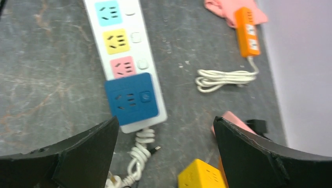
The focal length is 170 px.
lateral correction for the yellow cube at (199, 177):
2.1 in right
